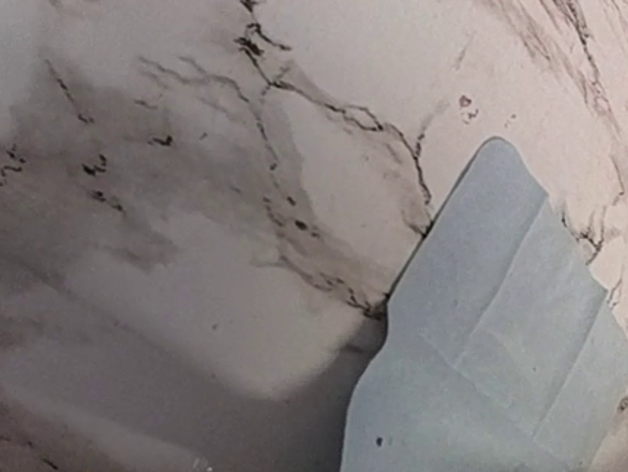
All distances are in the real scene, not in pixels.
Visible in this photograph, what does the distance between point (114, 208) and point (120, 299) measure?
0.017 metres

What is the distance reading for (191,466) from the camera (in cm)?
9.3

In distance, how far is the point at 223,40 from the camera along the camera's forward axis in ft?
0.313

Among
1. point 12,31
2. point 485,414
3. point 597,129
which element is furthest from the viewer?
point 597,129

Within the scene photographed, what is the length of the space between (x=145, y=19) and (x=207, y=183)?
35 millimetres

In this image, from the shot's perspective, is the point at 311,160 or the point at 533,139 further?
the point at 533,139

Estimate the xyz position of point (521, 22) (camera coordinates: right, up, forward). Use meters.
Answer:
(0.066, 0.069, 0.139)

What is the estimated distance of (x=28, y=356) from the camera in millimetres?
79

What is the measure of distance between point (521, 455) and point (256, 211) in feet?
0.394

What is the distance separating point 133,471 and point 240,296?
0.043m

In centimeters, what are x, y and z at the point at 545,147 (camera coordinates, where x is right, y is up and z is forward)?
(7.3, 2.9, 14.4)

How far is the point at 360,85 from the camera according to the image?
0.111 metres

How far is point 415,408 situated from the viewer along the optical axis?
0.395 ft

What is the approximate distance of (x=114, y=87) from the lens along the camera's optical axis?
0.281ft

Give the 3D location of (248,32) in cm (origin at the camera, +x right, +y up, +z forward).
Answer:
(-1.4, 4.3, 9.8)

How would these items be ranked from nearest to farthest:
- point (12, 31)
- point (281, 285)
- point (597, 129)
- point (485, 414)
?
point (12, 31), point (281, 285), point (485, 414), point (597, 129)

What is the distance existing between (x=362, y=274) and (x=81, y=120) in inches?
2.69

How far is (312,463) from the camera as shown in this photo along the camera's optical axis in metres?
0.107

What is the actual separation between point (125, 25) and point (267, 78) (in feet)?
0.103

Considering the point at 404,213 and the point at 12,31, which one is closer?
the point at 12,31

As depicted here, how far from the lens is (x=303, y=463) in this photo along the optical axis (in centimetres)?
10.6

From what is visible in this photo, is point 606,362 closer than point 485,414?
No

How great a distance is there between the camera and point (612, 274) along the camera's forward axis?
6.61 inches
